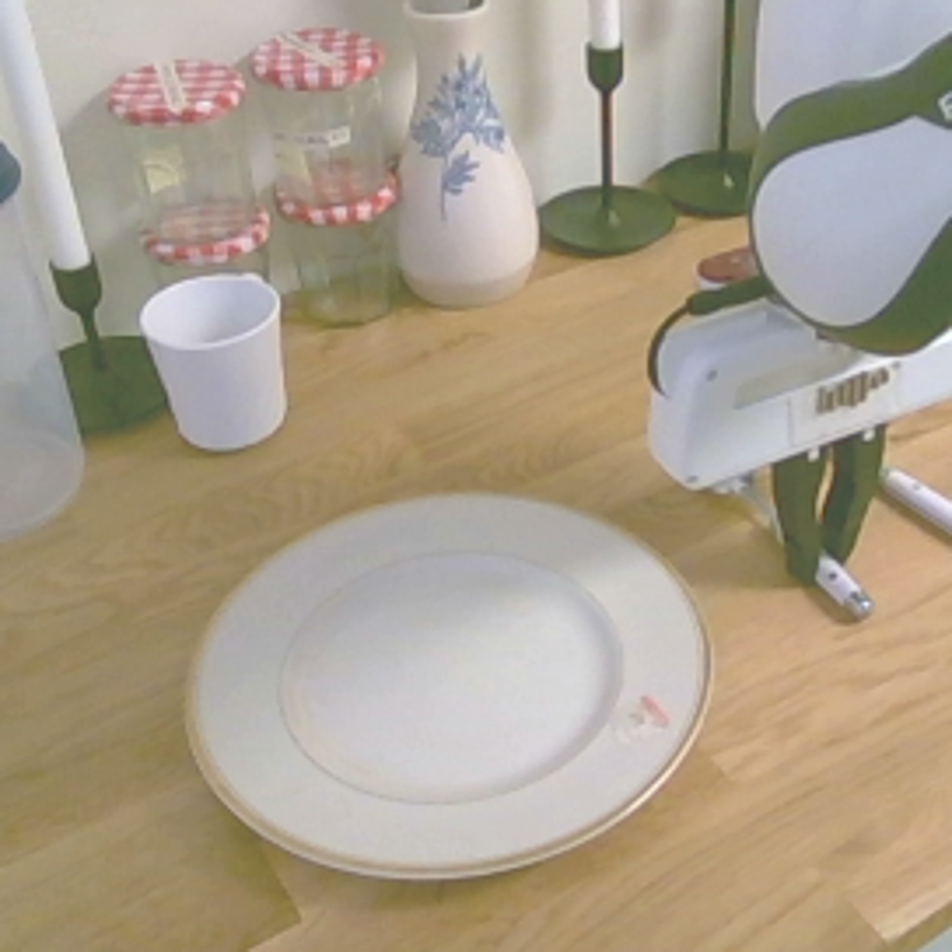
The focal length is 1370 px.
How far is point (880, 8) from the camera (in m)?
0.536
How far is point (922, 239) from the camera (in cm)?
44.9
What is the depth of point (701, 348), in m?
0.620
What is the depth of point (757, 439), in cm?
65.5
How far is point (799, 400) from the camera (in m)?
0.654
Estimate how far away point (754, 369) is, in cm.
63.1
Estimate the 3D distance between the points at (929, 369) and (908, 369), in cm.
1.4
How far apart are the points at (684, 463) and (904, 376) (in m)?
0.126
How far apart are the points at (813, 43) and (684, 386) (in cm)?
15.9
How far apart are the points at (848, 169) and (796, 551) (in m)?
0.310
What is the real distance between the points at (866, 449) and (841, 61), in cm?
22.4
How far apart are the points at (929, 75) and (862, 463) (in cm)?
30.7
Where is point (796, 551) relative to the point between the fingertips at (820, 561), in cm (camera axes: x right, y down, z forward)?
-1.7, -0.8, -2.4
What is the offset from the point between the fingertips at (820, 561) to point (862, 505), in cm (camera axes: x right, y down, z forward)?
1.8, -3.2, -2.6
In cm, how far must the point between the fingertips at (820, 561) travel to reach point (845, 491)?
4.7
